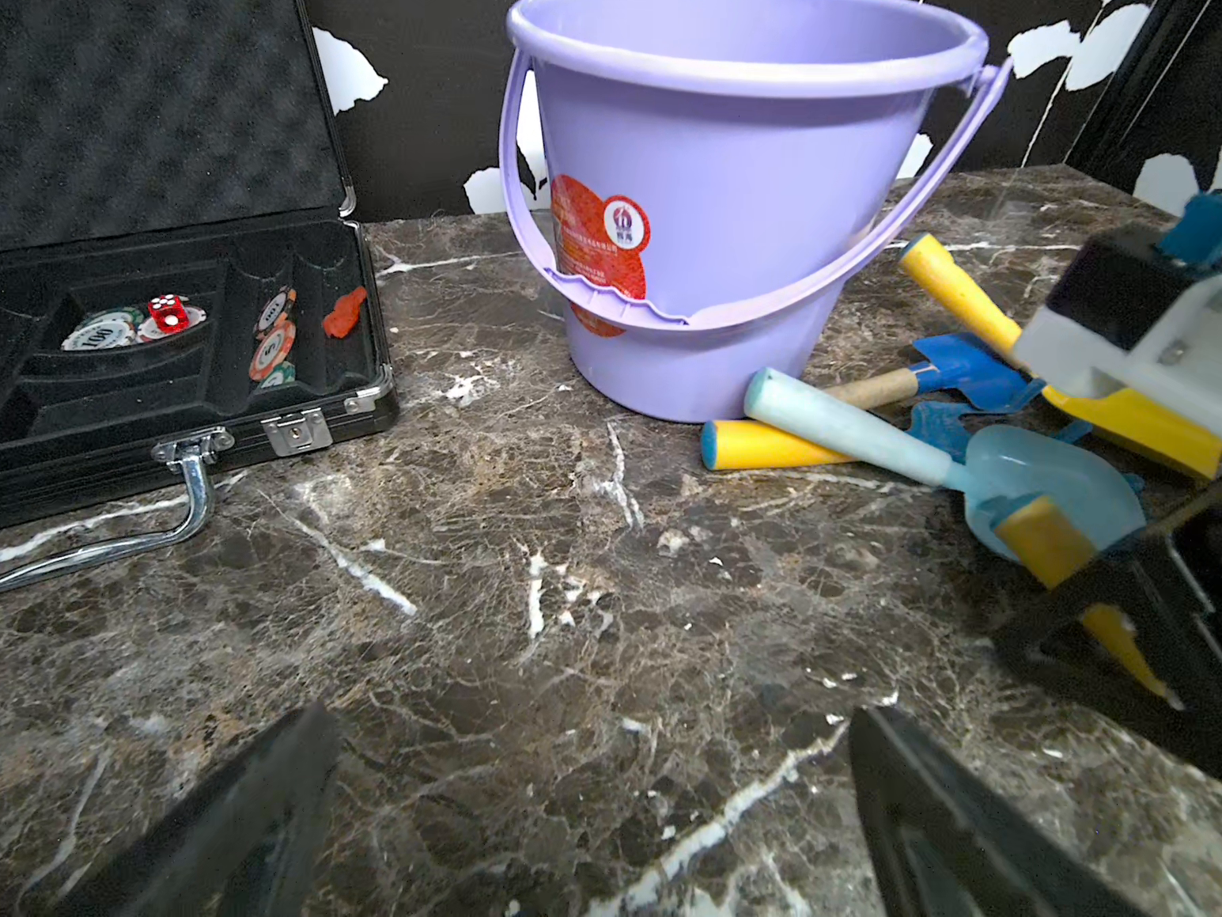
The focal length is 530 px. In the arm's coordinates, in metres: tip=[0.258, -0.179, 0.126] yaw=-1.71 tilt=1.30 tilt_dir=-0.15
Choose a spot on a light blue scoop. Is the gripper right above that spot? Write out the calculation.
Light blue scoop: pixel (1052, 479)
Going straight down, the gripper lands at: (575, 875)
Offset right in the image ≈ 0.240 m
Offset up in the image ≈ 0.146 m
Image right, in the arm's axes = (cos(yaw), sin(yaw)) = (cos(-1.71), sin(-1.71)) = (-0.139, -0.990)
Image up, in the arm's axes = (-sin(yaw), cos(yaw)) = (0.990, -0.139)
Move = offset right × image right + offset up × image up = 0.240 × (-0.139, -0.990) + 0.146 × (0.990, -0.139) = (0.111, -0.258) m
Target = tip + move = (0.258, -0.179) + (0.111, -0.258) = (0.369, -0.437) m
Distance to move = √(0.111² + (-0.258)²) = 0.281 m
Lined up (within 0.02 m)? 0.281 ≥ 0.02, so no
